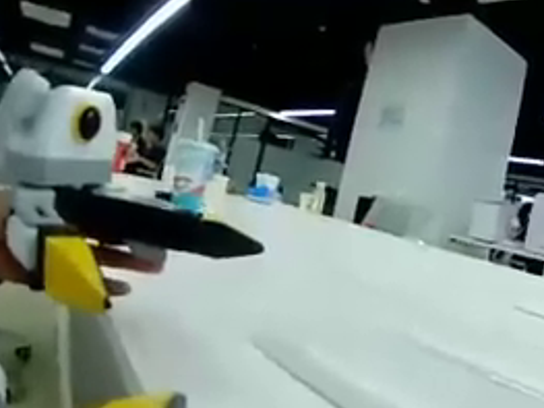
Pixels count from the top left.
(1) Find which of pixel (389,98) and pixel (534,241) lies farther from the camera.
Solution: pixel (389,98)
(2) Which one is less deep in the scene, pixel (487,127) or pixel (172,187)?
Solution: pixel (172,187)
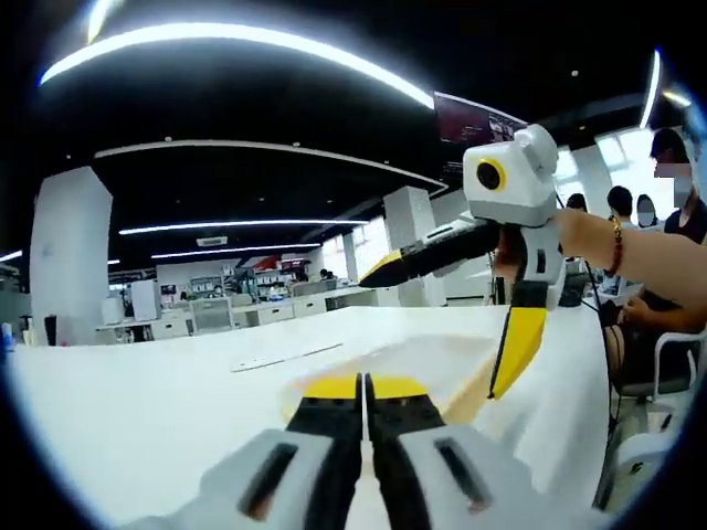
(3) Find which of pixel (546,295) and pixel (181,148) lies farther from the camera.
Solution: pixel (181,148)
(4) Which one is less deep in the scene, pixel (466,86) or pixel (219,256)?
Solution: pixel (466,86)
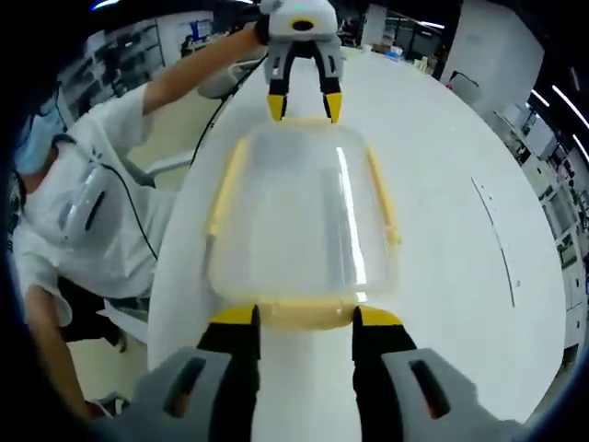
(5) Find which of pixel (260,207) and pixel (300,308) lies farther from the camera.
Solution: pixel (260,207)
(6) Which one is less deep in the scene, pixel (192,217) or pixel (462,170)?
Solution: pixel (192,217)
